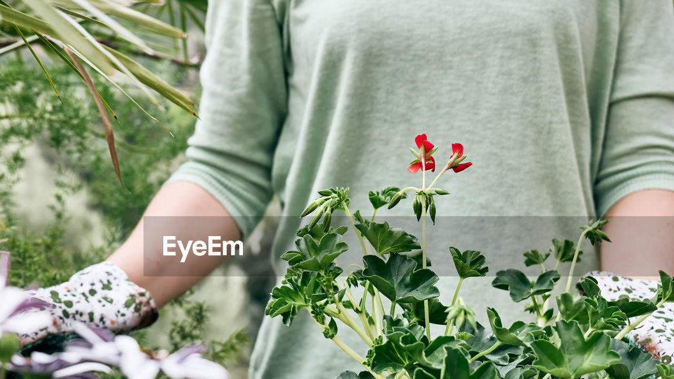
Q: What is the length of the flower stem at pixel <425, 265> at its widest or tallest, whichever is longer (centimeters)? Roughly is fine. Reply in plain English.
A: A ruler laid along the flower stem at pixel <425, 265> would read about 15 centimeters.
